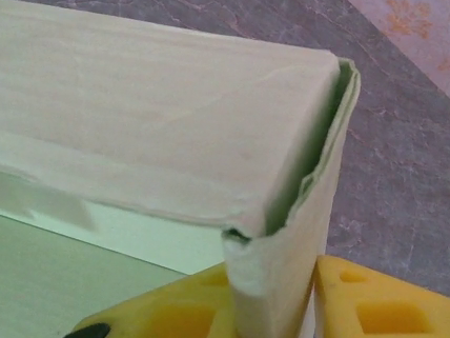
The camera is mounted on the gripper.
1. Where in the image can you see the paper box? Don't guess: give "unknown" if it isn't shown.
(130, 123)
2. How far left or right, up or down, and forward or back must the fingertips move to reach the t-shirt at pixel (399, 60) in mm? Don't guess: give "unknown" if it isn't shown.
unknown
